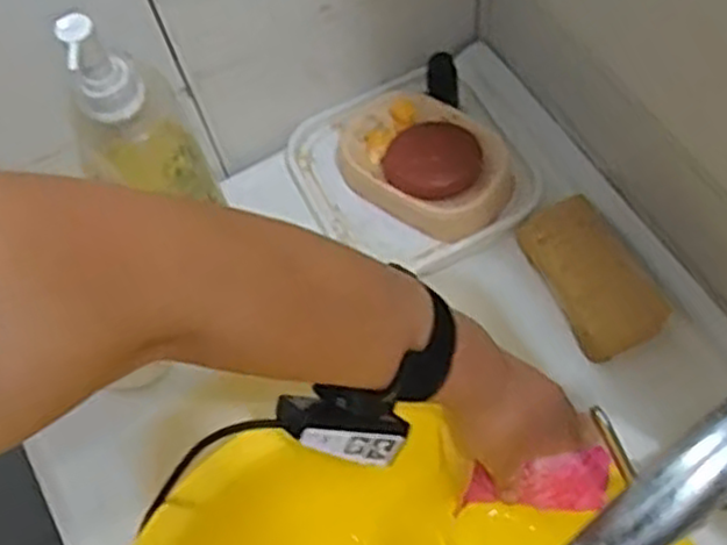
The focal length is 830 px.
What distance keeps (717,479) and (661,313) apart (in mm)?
316

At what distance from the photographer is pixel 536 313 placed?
2.101 ft

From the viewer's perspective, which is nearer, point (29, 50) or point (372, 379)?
point (372, 379)

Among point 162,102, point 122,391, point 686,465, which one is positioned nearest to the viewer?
point 686,465

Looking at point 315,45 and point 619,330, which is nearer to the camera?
point 619,330

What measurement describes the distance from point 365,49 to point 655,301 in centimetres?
30.3

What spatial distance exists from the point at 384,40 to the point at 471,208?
0.540 ft

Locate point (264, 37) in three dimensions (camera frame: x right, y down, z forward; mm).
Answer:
(-71, -169, 609)

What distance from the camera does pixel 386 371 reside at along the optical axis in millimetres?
405

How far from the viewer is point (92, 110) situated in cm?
48.4

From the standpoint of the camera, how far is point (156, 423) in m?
0.620

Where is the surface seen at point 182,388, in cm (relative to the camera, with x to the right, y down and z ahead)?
(-13.5, 8.7, 62.0)

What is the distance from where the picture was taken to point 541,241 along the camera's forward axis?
0.587 metres

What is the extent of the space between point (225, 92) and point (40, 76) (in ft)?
0.439

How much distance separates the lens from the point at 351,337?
1.256 ft

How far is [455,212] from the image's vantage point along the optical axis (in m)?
0.610

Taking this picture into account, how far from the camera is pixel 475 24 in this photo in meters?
0.708

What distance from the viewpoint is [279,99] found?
0.662 meters

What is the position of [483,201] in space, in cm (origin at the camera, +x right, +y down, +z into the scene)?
(8.9, -5.2, 60.9)

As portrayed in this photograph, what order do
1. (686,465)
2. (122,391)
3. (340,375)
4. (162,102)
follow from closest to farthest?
(686,465)
(340,375)
(162,102)
(122,391)

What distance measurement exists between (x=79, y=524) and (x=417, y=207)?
1.112ft

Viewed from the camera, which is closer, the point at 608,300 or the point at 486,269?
the point at 608,300

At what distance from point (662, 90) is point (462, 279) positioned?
20.9cm
